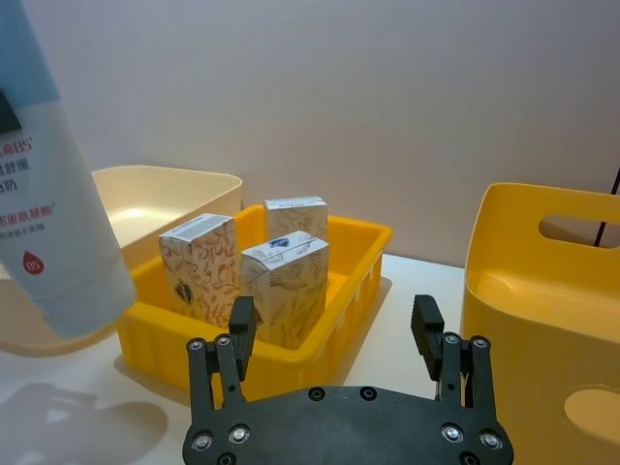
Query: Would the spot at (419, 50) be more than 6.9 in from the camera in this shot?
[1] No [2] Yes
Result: 2
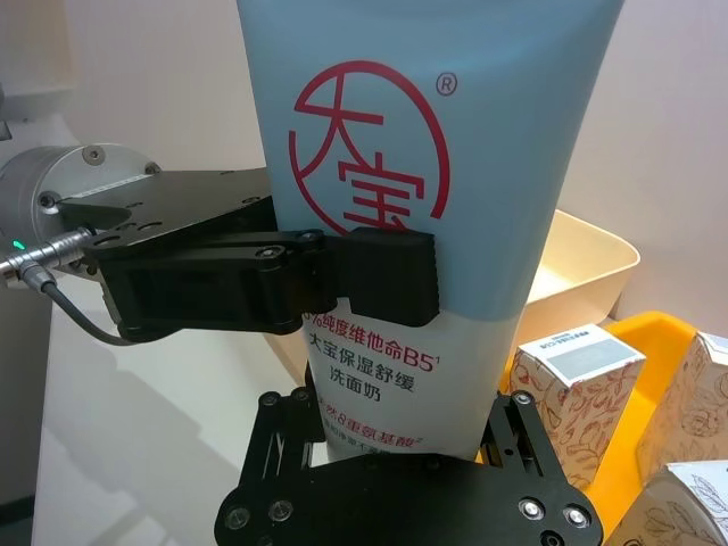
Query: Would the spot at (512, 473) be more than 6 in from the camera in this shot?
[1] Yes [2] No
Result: 2
